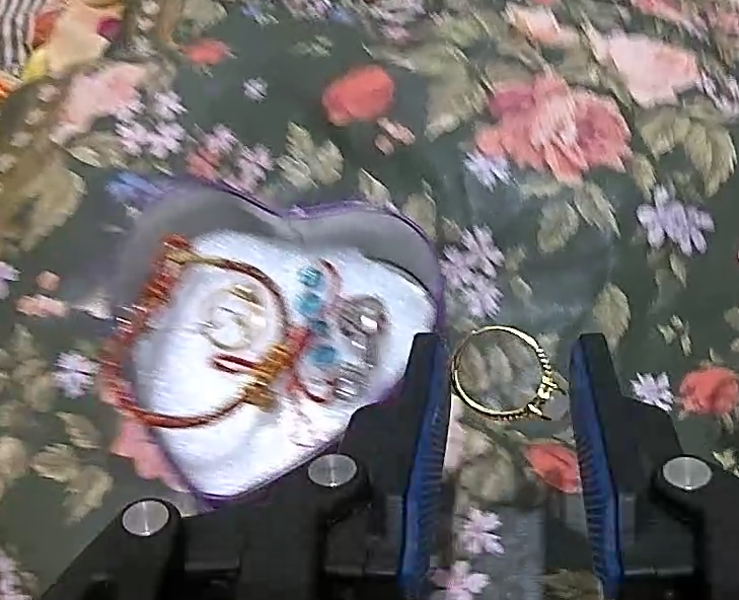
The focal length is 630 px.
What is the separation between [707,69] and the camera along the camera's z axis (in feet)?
0.792

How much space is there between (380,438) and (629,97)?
200 millimetres

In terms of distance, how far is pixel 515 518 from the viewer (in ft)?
0.539

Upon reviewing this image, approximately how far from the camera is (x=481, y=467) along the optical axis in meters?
0.175

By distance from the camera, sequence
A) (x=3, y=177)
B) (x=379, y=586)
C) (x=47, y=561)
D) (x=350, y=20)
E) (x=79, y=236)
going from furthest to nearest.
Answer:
(x=350, y=20) → (x=3, y=177) → (x=79, y=236) → (x=47, y=561) → (x=379, y=586)

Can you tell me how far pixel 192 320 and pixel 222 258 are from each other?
0.024 m

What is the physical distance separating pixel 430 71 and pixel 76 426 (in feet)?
0.599

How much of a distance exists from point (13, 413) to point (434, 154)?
174 millimetres

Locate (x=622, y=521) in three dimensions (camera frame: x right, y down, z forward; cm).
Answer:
(3.0, 2.9, 7.2)

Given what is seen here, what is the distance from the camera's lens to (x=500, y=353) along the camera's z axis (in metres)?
0.195

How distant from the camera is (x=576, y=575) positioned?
153 mm

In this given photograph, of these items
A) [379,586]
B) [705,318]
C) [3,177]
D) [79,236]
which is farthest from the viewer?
[3,177]

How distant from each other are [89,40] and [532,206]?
403 mm

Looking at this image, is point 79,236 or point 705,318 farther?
point 79,236

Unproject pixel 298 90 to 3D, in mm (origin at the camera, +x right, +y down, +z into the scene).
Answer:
(-31, -83, 243)

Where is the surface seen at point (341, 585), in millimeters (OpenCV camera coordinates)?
(-5, 37, 75)

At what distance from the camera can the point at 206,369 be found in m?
0.170

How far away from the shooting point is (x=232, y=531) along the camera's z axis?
8.1 cm

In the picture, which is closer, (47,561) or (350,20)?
(47,561)

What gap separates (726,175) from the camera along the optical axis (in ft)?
0.653

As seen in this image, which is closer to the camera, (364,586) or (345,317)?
(364,586)

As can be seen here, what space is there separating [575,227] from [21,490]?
0.668 feet

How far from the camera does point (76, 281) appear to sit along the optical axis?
20.9cm
